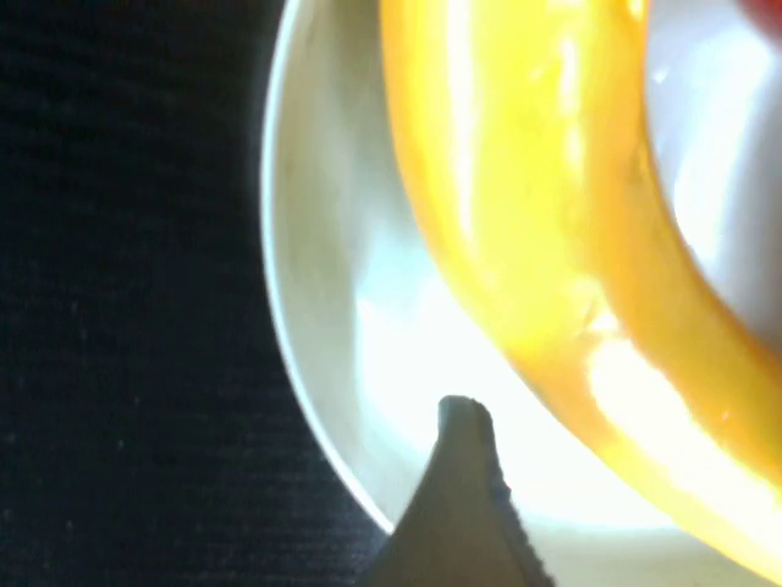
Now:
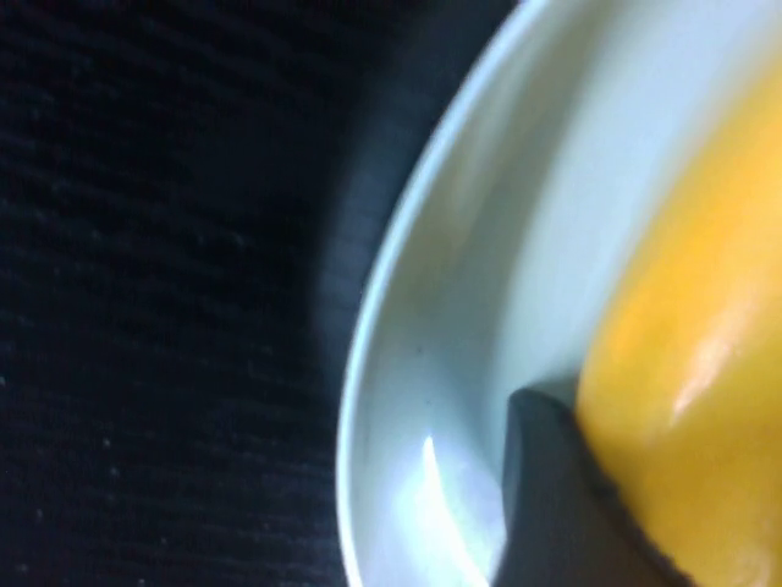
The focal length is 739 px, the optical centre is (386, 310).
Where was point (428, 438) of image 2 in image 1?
[358, 284]
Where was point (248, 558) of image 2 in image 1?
[217, 422]
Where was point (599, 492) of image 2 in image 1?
on the gripper
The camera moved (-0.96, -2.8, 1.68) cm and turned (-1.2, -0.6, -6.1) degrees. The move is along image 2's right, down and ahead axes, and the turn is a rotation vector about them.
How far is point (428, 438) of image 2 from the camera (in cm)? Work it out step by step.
In image 1: (358, 284)
Lens distortion: small
Without the rotation = (358, 284) rotated by (1.2, 0.6, 6.1) degrees = (369, 266)
Parallax in y = 266 - 438 = -172 px
Pixels from centre = 266 - 310 = -44 px
Depth = (focal length · move down - pixels from centre · move ahead) / parallax = (739 · (-2.8) - (-44) · 1.68) / (-172) = (-2069.2 - (-73.92)) / (-172) = -1995.28 / (-172) = 11.6 cm
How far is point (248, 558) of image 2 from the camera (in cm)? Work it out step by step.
In image 1: (217, 422)
Lens distortion: small
Without the rotation = (217, 422) rotated by (1.2, 0.6, 6.1) degrees = (215, 388)
Parallax in y = 388 - 558 = -170 px
Pixels from centre = 388 - 310 = 78 px
Depth = (focal length · move down - pixels from centre · move ahead) / parallax = (739 · (-2.8) - 78 · 1.68) / (-170) = (-2069.2 - 131.04) / (-170) = -2200.24 / (-170) = 12.9 cm
